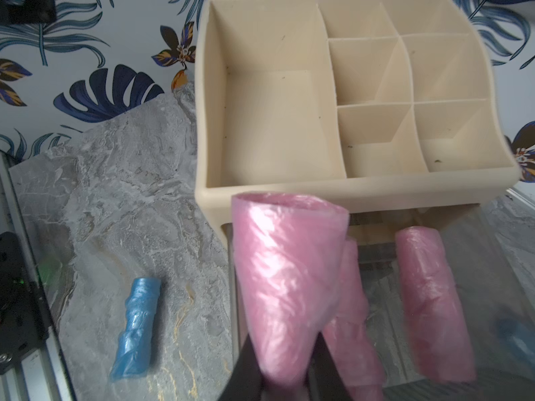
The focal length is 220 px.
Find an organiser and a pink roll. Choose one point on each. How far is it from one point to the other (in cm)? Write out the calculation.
Organiser: pixel (370, 105), depth ≈ 15.0 cm
Pink roll: pixel (435, 323), depth ≈ 16.0 cm
Gap across the image ≈ 15.0 cm
Depth gap = 16.0 − 15.0 = 1.0 cm
Straight-line distance = √(gap across the image² + depth gap²) = √(15.0² + 1.0²) = 15.0 cm
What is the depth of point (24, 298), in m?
0.320
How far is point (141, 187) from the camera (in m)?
0.417
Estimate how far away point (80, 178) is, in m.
0.427
